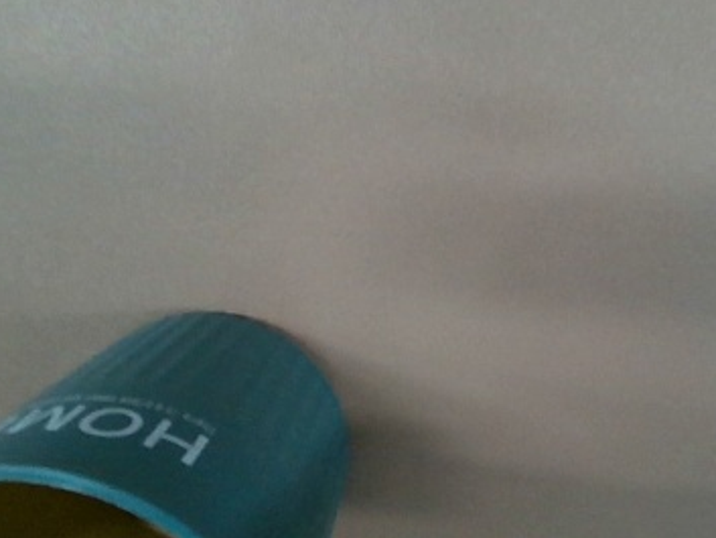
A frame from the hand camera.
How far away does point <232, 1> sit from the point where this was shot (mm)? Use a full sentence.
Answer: The distance from the camera to point <232, 1> is 198 millimeters.
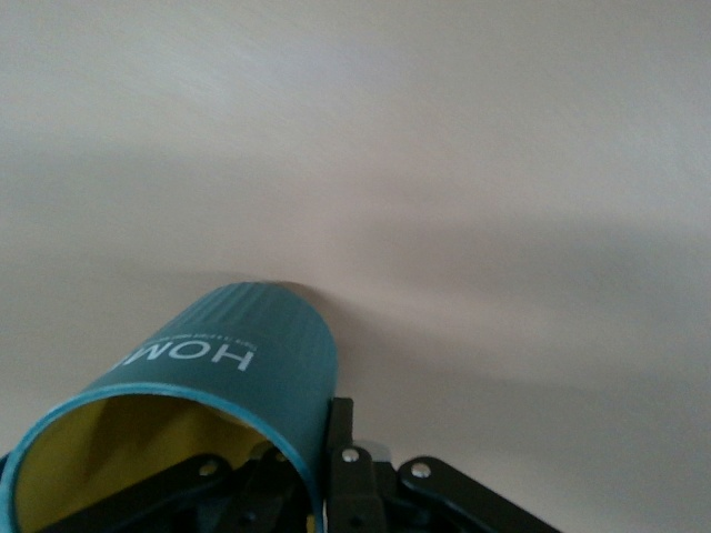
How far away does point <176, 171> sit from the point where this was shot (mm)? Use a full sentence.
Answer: The distance from the camera to point <176, 171> is 192 millimeters.
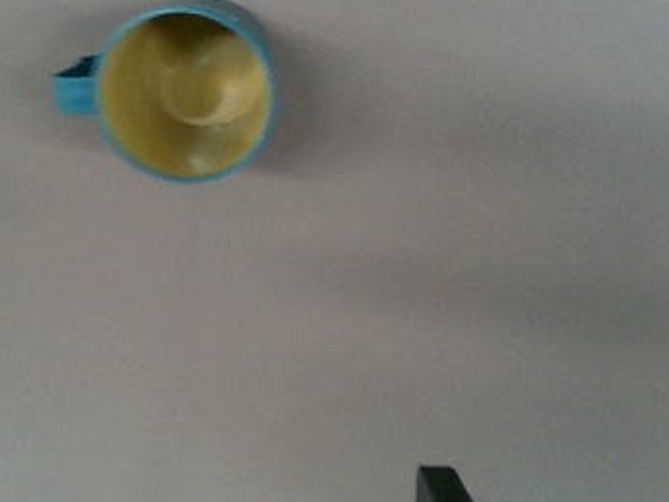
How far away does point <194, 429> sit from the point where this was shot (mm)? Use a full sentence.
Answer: The distance from the camera to point <194, 429> is 515 millimeters.
